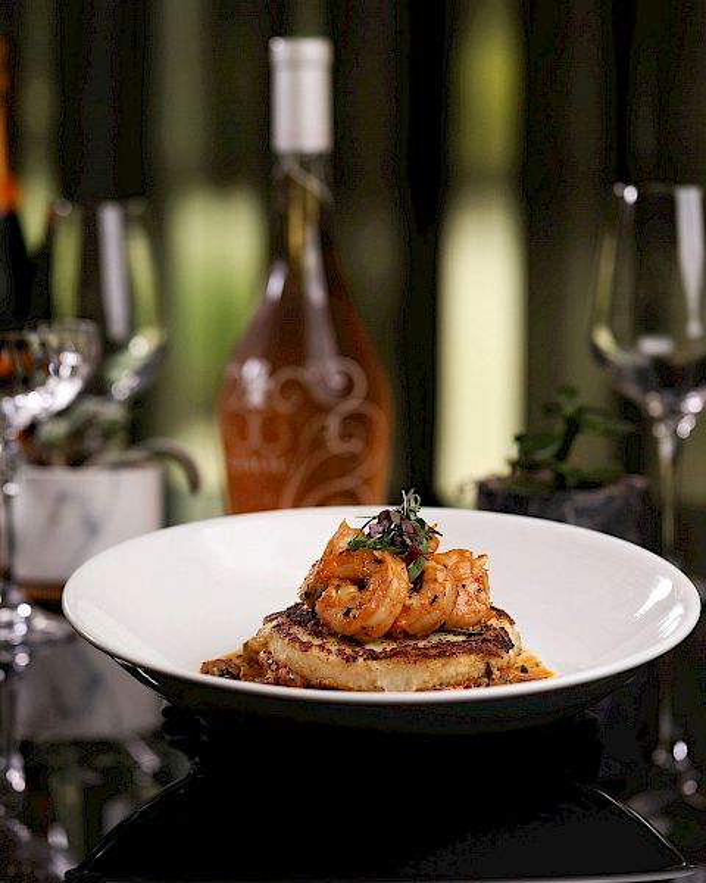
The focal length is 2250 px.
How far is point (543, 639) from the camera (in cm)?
101.0
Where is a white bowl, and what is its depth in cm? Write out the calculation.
Location: (275, 551)
Edge pixels: (63, 608), (694, 621)
Apparent span = sqrt((694 - 63)^2 + (621 - 608)^2) = 631 px
Real span ≈ 28.2 cm
Distance from the camera = focal length * real span / apparent span = 2250 * 28.2 / 631 = 100.6 cm
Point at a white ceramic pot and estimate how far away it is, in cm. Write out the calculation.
Location: (81, 515)
Edge pixels: (16, 543), (162, 480)
Apparent span = sqrt((162 - 16)^2 + (543 - 480)^2) = 159 px
Real span ≈ 8.3 cm
Distance from the camera = focal length * real span / apparent span = 2250 * 8.3 / 159 = 117.5 cm
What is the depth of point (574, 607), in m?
1.01
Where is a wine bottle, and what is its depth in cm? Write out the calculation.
Location: (302, 330)
Edge pixels: (302, 38), (306, 502)
Apparent span = sqrt((306 - 302)^2 + (502 - 38)^2) = 464 px
Real span ≈ 27.4 cm
Distance from the camera = focal length * real span / apparent span = 2250 * 27.4 / 464 = 132.9 cm
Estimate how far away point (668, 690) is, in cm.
105.9
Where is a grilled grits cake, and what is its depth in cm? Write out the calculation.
Location: (386, 618)
Edge pixels: (203, 662), (509, 615)
Apparent span = sqrt((509 - 203)^2 + (662 - 615)^2) = 310 px
Real span ≈ 12.9 cm
Distance from the camera = focal length * real span / apparent span = 2250 * 12.9 / 310 = 93.6 cm
